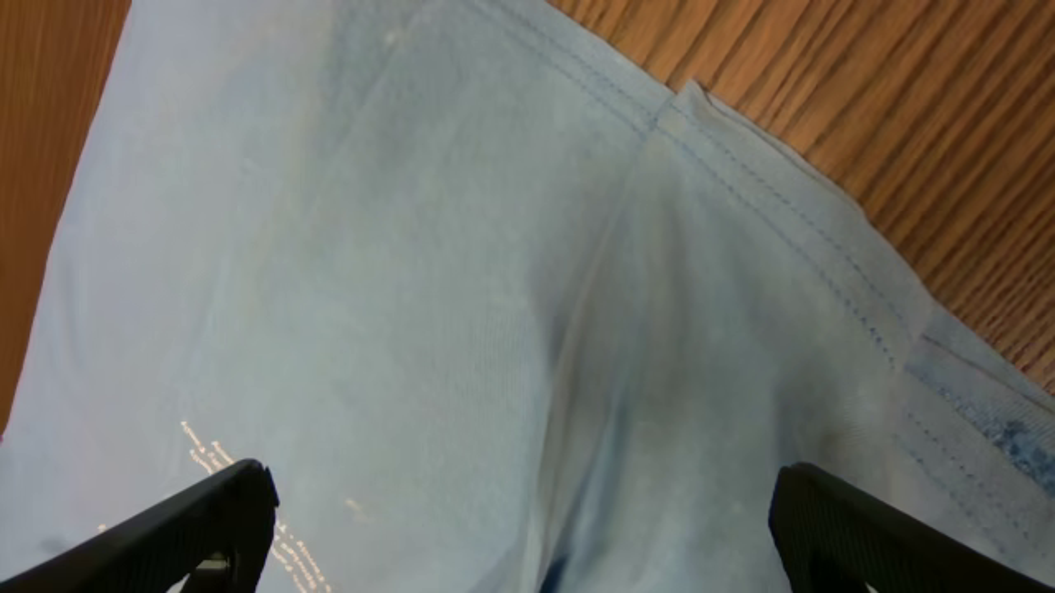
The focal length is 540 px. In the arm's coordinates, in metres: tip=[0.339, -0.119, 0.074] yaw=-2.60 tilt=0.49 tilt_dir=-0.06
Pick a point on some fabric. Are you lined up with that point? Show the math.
Fabric: pixel (455, 277)
Spot straight below the gripper: (629, 365)
Error right in the picture ≈ -0.064 m
Error up in the picture ≈ 0.025 m
Picture right, in the arm's axes = (cos(yaw), sin(yaw)) = (cos(-2.60), sin(-2.60)) = (-0.857, -0.516)
Picture up, in the arm's axes = (-sin(yaw), cos(yaw)) = (0.516, -0.857)
Move = error right × picture right + error up × picture up = -0.064 × (-0.857, -0.516) + 0.025 × (0.516, -0.857) = (0.068, 0.012) m
Goal = tip + move = (0.339, -0.119) + (0.068, 0.012) = (0.407, -0.107) m
Length of the move = √(0.068² + 0.012²) = 0.069 m
Lined up (within 0.02 m)? 0.069 ≥ 0.02, so no
